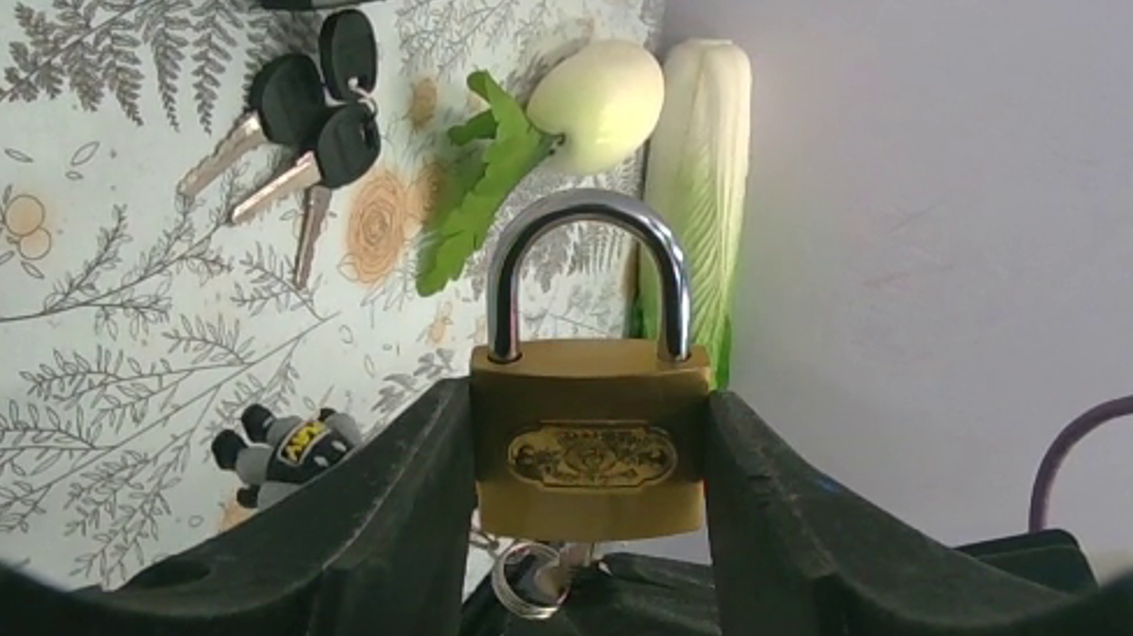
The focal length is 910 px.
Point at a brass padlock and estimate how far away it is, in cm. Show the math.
Position in the image: (586, 421)
Edge pixels: (576, 189), (602, 538)
Size in pixels = √((602 − 576)² + (538 − 189)²) = 350 px
Actual size ≈ 5.4 cm
Distance from the camera = focal length × actual size / size in pixels = 910 × 5.4 / 350 = 14.0 cm
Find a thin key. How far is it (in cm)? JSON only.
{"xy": [286, 114], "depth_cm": 28.4}
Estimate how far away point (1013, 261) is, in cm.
66.7
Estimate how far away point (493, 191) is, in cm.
40.8
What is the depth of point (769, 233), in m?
0.721
